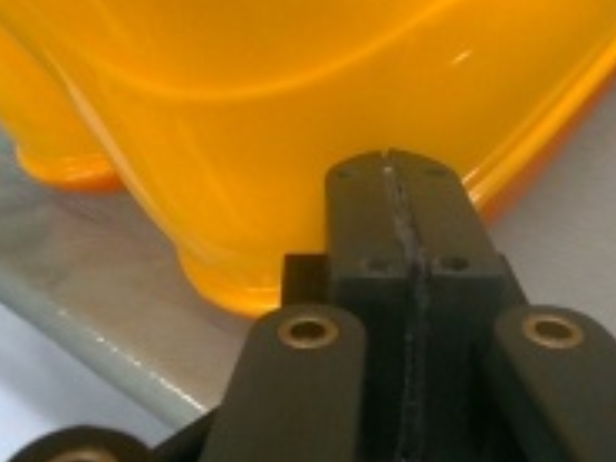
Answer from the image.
Query: Which object lies further away from the lens, the point at column 8, row 189 or the point at column 503, row 343?
Result: The point at column 8, row 189
Query: How far from the camera would you say the point at column 5, row 202 is in cm?
Result: 18.4 cm
Query: Estimate how far from the lens the point at column 396, row 306 is. Give it in cm.
Result: 8.1 cm
Query: Between the point at column 396, row 306 and the point at column 503, row 343, how far is it in cm?
Result: 1.4 cm
